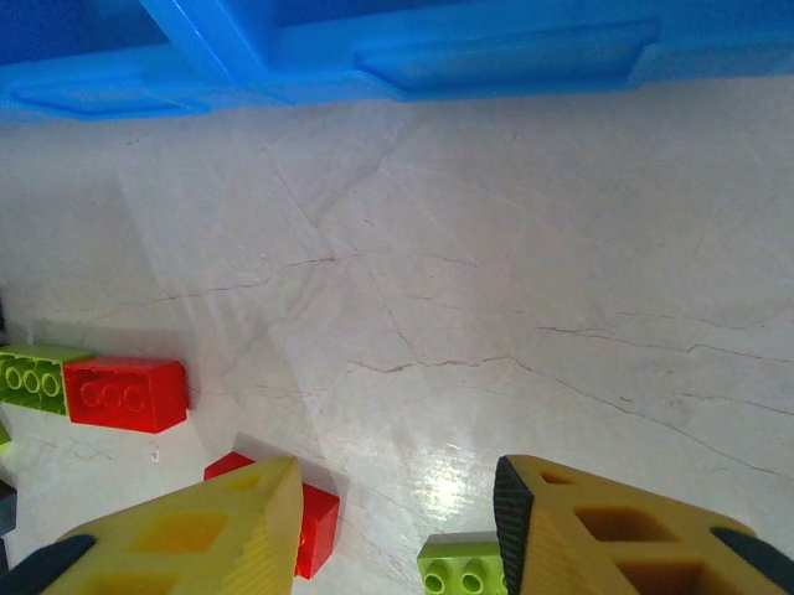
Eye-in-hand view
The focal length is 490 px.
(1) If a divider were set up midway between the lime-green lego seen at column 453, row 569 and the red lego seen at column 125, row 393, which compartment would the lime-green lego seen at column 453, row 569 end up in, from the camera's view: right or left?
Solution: right
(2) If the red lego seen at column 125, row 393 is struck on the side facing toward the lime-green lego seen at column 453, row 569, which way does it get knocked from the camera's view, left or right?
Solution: left
